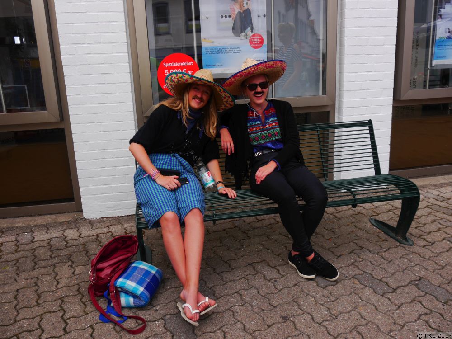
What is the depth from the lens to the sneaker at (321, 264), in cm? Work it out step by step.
Edge pixels: (311, 258), (337, 279)
Real span across the line of sight ≈ 20.8 cm
Span in the image = √((337 − 311)² + (279 − 258)²) = 33 px
Focal length ≈ 370 px
Depth = focal length × real span ÷ span in the image = 370 × 20.8 ÷ 33 = 233.2 cm
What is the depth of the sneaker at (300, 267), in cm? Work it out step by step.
Edge pixels: (290, 251), (312, 279)
Real span across the line of sight ≈ 22.3 cm
Span in the image = √((312 − 290)² + (279 − 251)²) = 36 px
Depth = focal length × real span ÷ span in the image = 370 × 22.3 ÷ 36 = 229.2 cm
